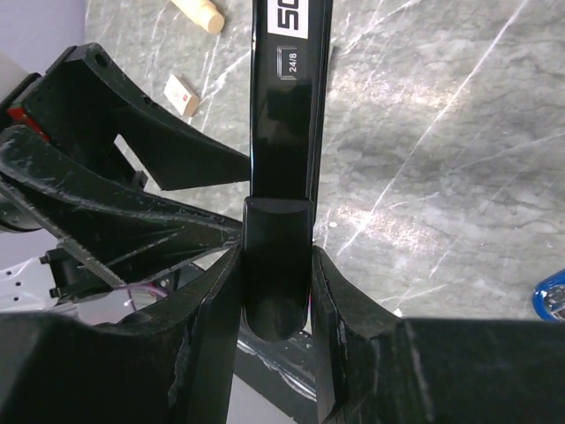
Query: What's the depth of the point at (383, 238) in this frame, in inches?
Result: 13.1 inches.
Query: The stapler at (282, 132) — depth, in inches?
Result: 4.8 inches.
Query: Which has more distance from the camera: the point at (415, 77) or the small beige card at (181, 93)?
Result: The small beige card at (181, 93).
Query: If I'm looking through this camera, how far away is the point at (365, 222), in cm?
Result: 34.1 centimeters.
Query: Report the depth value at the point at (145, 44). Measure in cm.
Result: 53.0 centimeters.
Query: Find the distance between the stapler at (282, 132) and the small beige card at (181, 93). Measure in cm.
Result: 39.4 centimeters.
